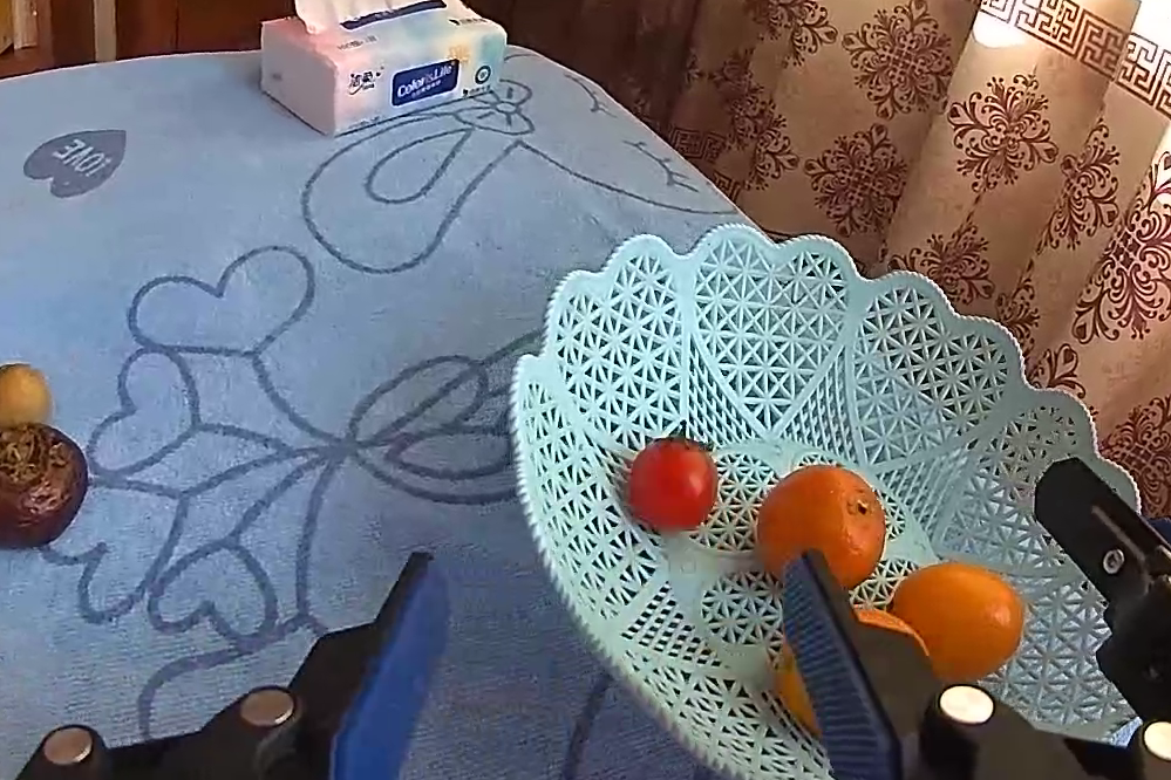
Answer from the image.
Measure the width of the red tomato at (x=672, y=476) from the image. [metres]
Maybe 0.026 m.

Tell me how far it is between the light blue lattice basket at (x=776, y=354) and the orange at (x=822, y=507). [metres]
Straight line: 0.088 m.

